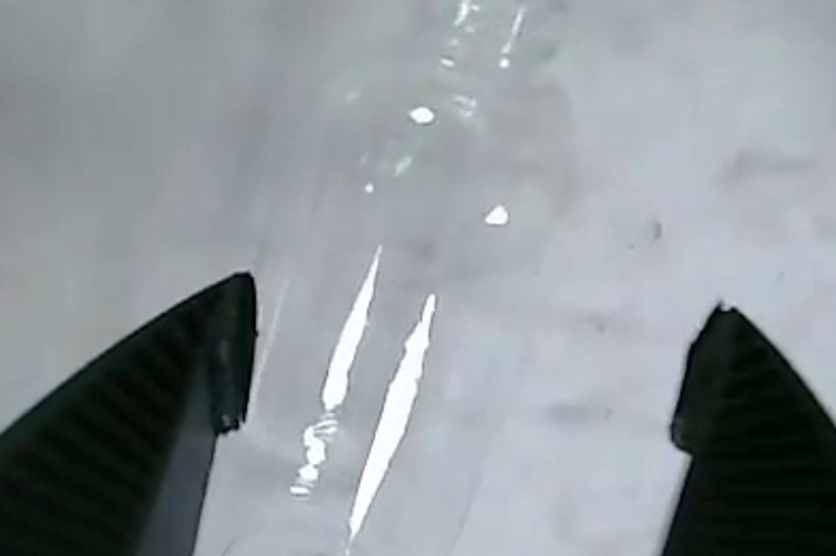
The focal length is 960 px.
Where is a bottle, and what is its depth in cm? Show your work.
Location: (440, 182)
Endpoints: (255, 271), (521, 342)
Span in pixels = sqrt((521 - 255)^2 + (342 - 271)^2) = 275 px
True span ≈ 4.8 cm
Depth = focal length * true span / span in pixels = 960 * 4.8 / 275 = 16.8 cm
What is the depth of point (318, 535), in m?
0.18
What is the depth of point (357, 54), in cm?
15.1
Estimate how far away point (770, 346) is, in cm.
12.0
